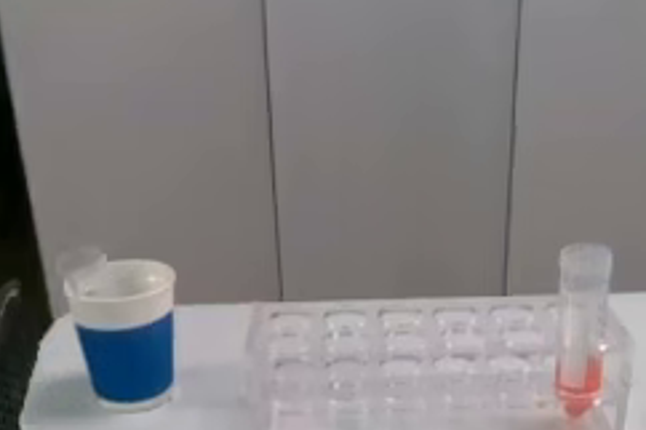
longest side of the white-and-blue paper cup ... 10.6 centimetres
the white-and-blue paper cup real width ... 6.4 centimetres
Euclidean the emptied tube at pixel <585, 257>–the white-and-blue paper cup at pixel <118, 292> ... 31.7 centimetres
